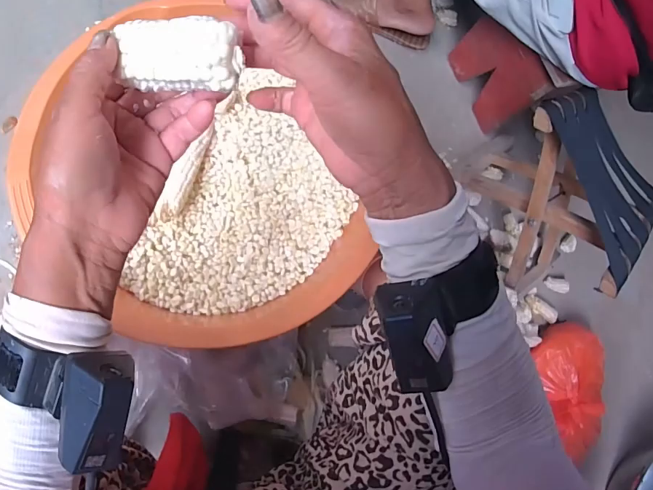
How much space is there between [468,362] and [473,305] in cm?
3.7

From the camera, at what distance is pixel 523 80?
27.89 inches

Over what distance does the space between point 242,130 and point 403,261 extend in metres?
0.459

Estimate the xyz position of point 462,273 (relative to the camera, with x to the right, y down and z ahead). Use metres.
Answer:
(0.079, 0.015, 0.248)

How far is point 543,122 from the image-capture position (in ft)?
1.738

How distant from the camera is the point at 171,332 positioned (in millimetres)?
537

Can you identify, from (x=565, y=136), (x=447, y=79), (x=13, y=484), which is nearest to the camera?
(x=13, y=484)

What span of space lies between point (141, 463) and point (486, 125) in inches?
33.35

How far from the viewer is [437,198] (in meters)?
0.227

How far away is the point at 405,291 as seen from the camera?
0.724 ft

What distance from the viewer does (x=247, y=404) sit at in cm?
59.6

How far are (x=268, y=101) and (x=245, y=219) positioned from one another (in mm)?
384

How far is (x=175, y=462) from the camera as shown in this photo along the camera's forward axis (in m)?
0.397

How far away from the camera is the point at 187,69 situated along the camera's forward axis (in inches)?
8.39

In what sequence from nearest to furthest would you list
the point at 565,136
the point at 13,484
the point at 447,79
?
1. the point at 13,484
2. the point at 565,136
3. the point at 447,79

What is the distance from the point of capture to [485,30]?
0.744 m

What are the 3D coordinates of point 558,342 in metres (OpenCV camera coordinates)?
(0.490, 0.181, 0.816)

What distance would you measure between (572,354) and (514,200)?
0.332 meters

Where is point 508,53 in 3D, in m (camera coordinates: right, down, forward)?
(0.351, -0.338, 0.713)

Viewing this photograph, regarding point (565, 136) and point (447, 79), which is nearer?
point (565, 136)

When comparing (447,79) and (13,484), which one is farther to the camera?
(447,79)

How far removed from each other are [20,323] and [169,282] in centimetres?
39.8
